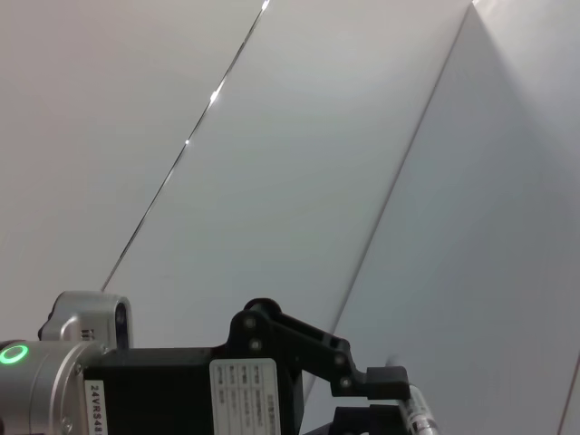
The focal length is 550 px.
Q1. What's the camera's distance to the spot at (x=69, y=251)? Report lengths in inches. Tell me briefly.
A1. In camera coordinates, the spot at (x=69, y=251) has a depth of 28.7 inches.

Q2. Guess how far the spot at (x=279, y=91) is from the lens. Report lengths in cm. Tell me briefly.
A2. From where the picture was taken, the spot at (x=279, y=91) is about 90.2 centimeters away.

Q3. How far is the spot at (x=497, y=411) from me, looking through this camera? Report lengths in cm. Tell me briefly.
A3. The spot at (x=497, y=411) sits 62.2 centimeters from the camera.

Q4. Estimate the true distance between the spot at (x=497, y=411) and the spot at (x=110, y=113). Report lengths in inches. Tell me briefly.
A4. distance from the spot at (x=497, y=411) to the spot at (x=110, y=113) is roughly 24.6 inches

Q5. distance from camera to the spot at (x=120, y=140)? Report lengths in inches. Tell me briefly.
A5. From the lens, the spot at (x=120, y=140) is about 30.6 inches away.

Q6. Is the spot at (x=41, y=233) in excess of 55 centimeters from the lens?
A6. Yes

